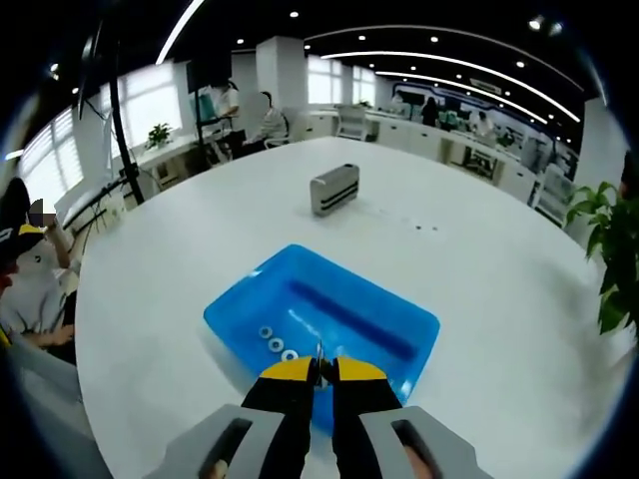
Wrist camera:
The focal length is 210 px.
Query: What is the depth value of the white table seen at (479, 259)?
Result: 27.9 cm
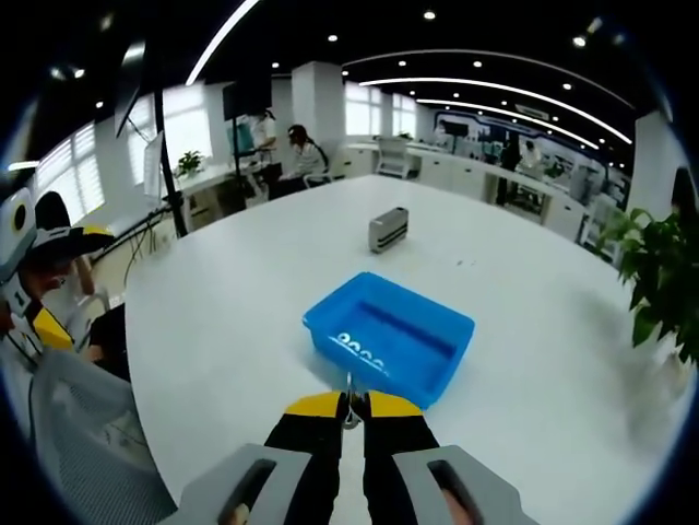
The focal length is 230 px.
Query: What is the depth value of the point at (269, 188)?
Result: 212.7 cm
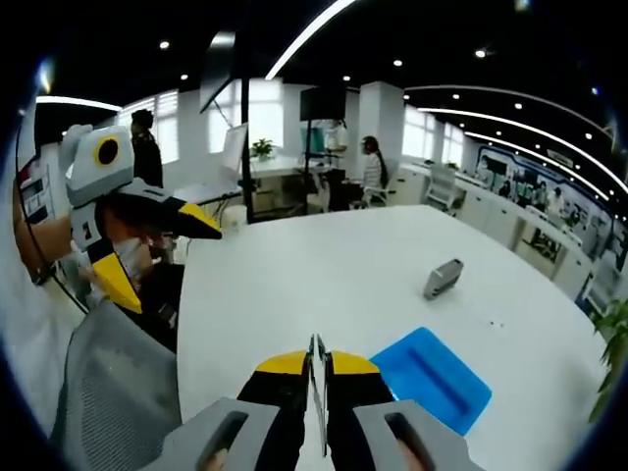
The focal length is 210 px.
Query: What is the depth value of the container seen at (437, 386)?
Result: 22.5 cm
